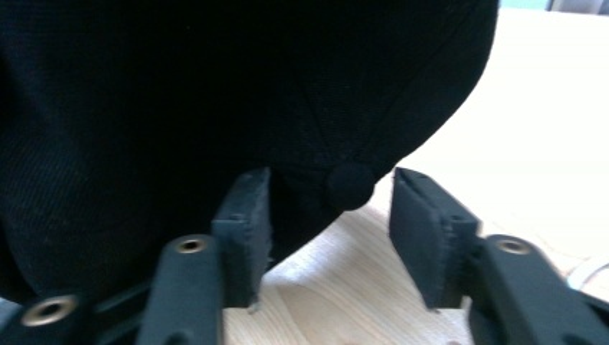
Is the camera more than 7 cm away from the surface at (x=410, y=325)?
Yep.
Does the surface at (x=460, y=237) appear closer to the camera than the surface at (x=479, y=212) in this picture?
Yep.
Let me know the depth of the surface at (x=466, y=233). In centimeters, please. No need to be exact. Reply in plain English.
Its depth is about 7 cm.
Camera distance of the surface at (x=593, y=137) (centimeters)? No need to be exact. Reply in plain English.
Maybe 22 cm.
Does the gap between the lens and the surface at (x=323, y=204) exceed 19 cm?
Nope.
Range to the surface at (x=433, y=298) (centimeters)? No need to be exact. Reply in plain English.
That's 8 cm.
